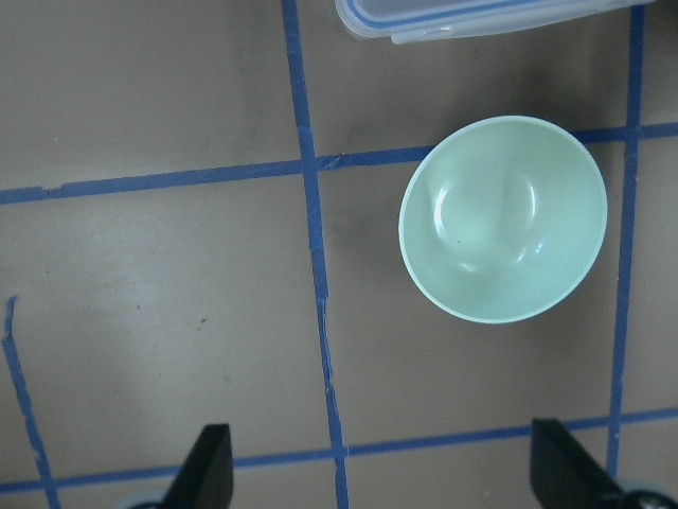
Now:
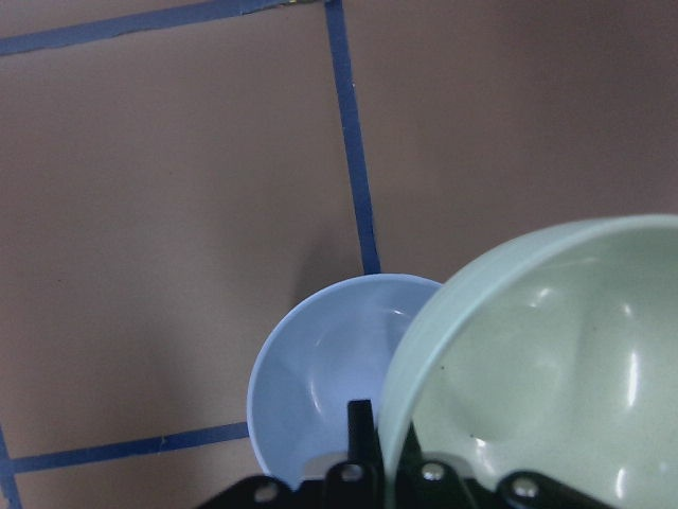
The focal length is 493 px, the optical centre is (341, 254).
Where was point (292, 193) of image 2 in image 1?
out of view
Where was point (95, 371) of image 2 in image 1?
out of view
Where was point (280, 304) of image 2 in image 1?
out of view
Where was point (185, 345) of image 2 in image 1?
out of view
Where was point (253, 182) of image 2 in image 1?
out of view
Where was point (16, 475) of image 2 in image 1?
out of view
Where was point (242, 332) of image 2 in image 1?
out of view
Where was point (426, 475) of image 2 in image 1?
on the gripper
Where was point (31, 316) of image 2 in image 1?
out of view
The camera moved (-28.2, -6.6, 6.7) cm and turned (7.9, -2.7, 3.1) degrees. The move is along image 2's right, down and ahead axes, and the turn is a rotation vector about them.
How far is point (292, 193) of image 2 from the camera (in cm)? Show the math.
In image 1: out of view, so can't triangulate
Estimated depth ≈ 28.5 cm
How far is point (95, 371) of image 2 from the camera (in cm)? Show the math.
In image 1: out of view, so can't triangulate
Estimated depth ≈ 29.7 cm
